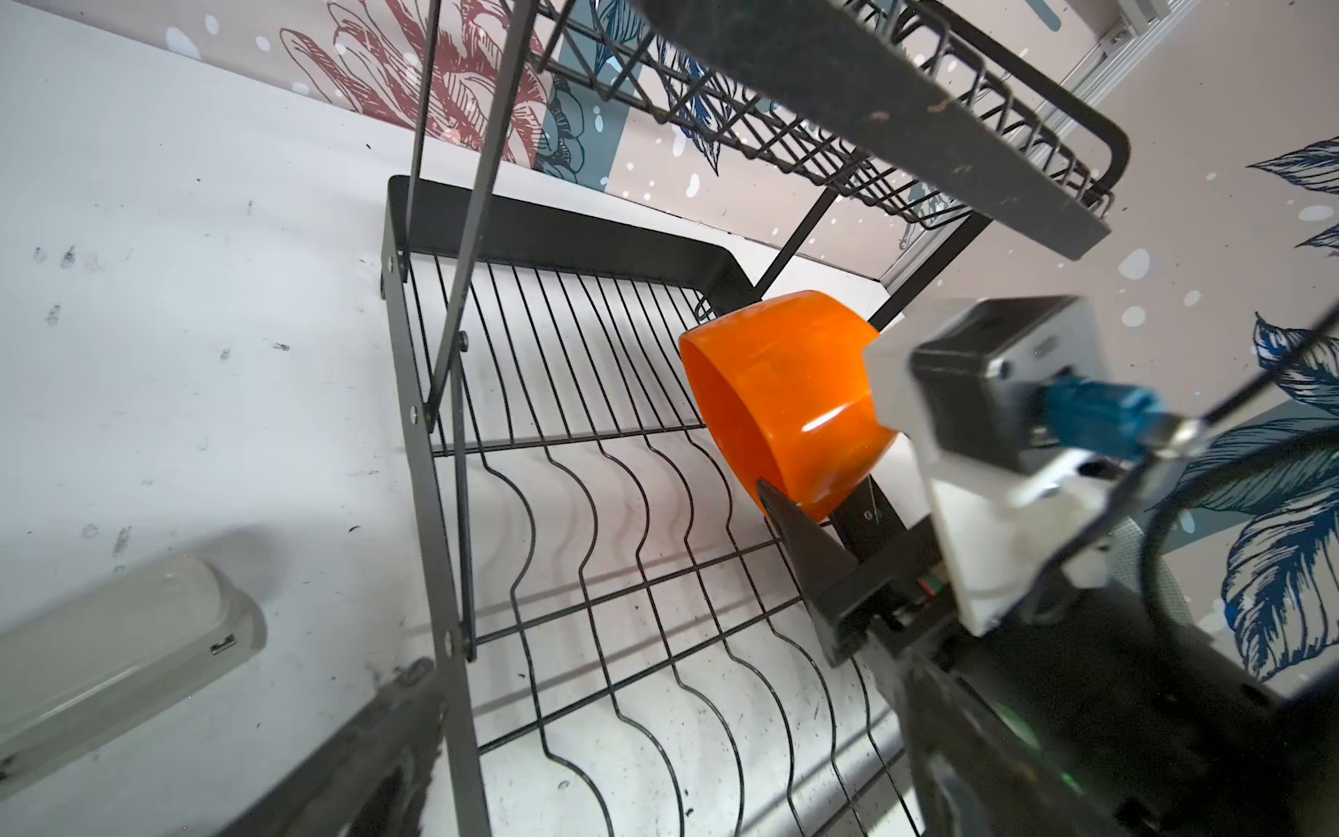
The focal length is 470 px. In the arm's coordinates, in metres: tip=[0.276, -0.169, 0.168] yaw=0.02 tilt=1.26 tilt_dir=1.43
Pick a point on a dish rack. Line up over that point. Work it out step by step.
Dish rack: pixel (648, 702)
Going straight down, the gripper lands at: (488, 787)
Error right in the image ≈ 0.070 m
Error up in the image ≈ 0.036 m
Image right, in the arm's axes = (cos(yaw), sin(yaw)) = (cos(0.02), sin(0.02)) = (1.000, 0.020)
Image up, in the arm's axes = (-sin(yaw), cos(yaw)) = (-0.020, 1.000)
Move = error right × image right + error up × image up = 0.070 × (1.000, 0.020) + 0.036 × (-0.020, 1.000) = (0.069, 0.037) m
Target = tip + move = (0.276, -0.169) + (0.069, 0.037) = (0.345, -0.132) m
Distance to move = √(0.069² + 0.037²) = 0.078 m
Lined up before moving (within 0.02 m)? 0.078 ≥ 0.02, so no
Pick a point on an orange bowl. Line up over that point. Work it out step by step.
Orange bowl: pixel (774, 364)
Going straight down, the gripper lands at: (488, 787)
Error right in the image ≈ 0.061 m
Error up in the image ≈ 0.130 m
Image right, in the arm's axes = (cos(yaw), sin(yaw)) = (cos(0.02), sin(0.02)) = (1.000, 0.020)
Image up, in the arm's axes = (-sin(yaw), cos(yaw)) = (-0.020, 1.000)
Move = error right × image right + error up × image up = 0.061 × (1.000, 0.020) + 0.130 × (-0.020, 1.000) = (0.058, 0.131) m
Target = tip + move = (0.276, -0.169) + (0.058, 0.131) = (0.334, -0.038) m
Distance to move = √(0.058² + 0.131²) = 0.143 m
Lined up before moving (within 0.02 m)? 0.143 ≥ 0.02, so no
